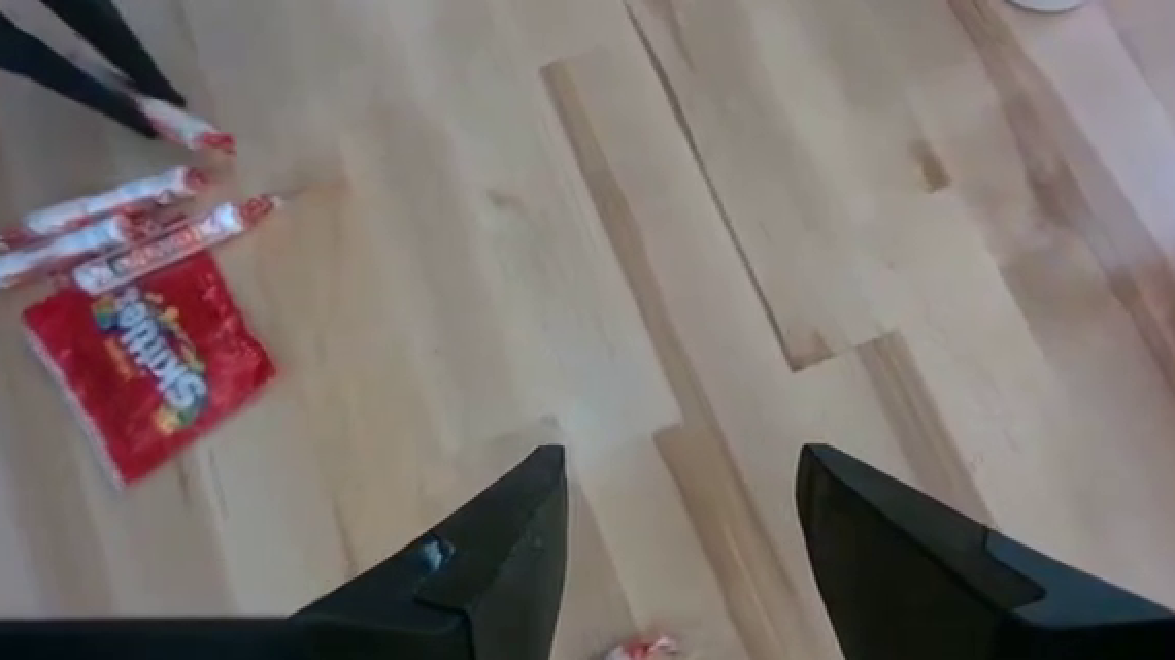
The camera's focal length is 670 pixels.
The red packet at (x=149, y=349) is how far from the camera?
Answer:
25.4 centimeters
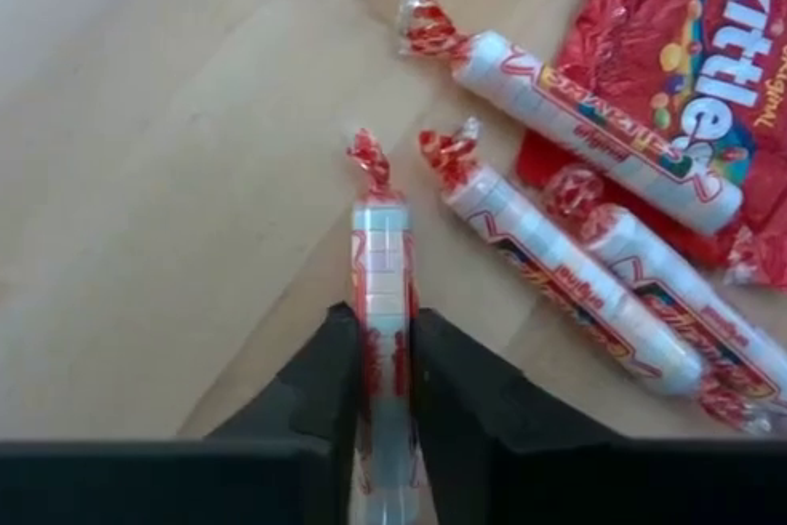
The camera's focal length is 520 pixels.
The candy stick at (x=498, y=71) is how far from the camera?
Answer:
10.4 centimeters
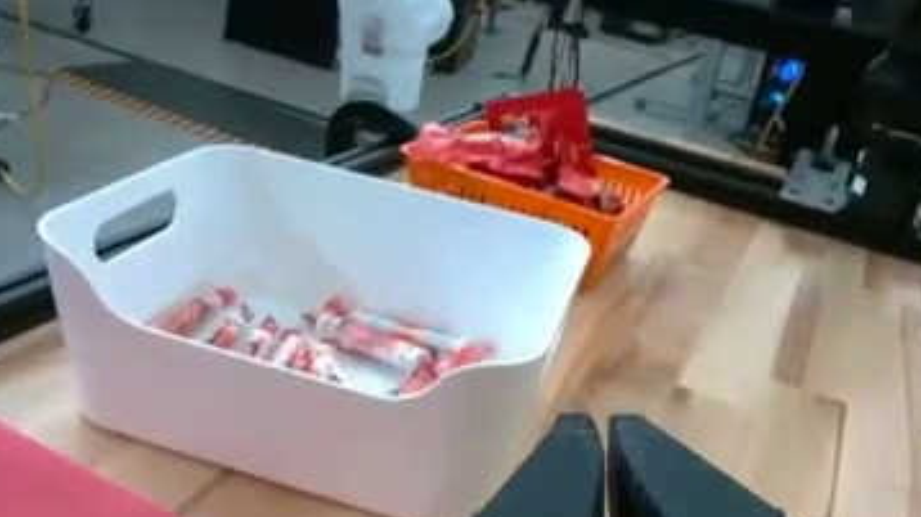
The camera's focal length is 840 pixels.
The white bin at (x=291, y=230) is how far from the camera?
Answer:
41.8 centimeters
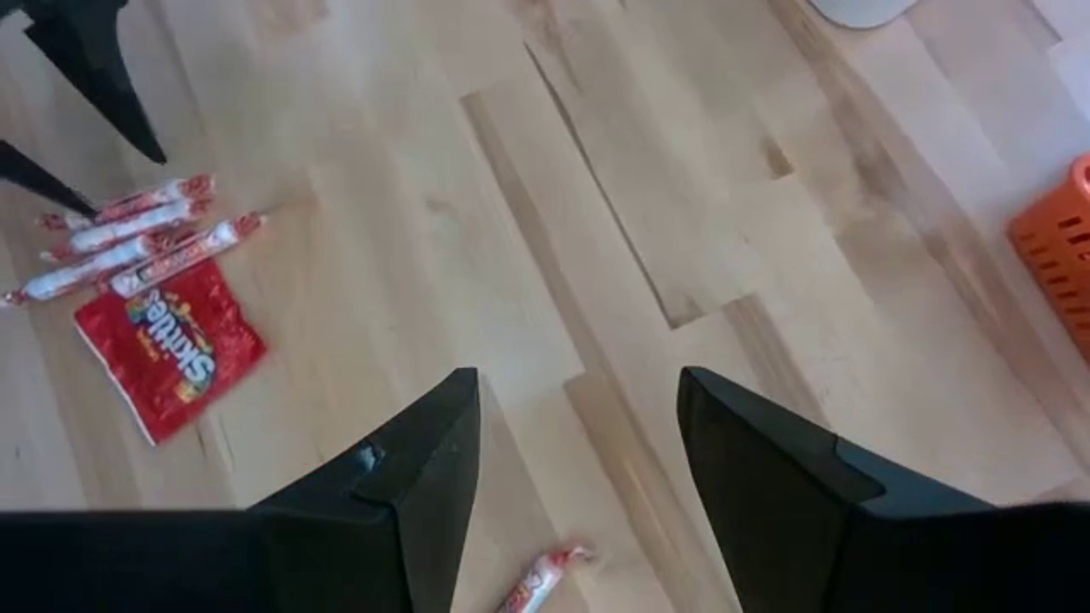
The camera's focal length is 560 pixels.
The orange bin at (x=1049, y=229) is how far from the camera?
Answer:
22.7 centimeters
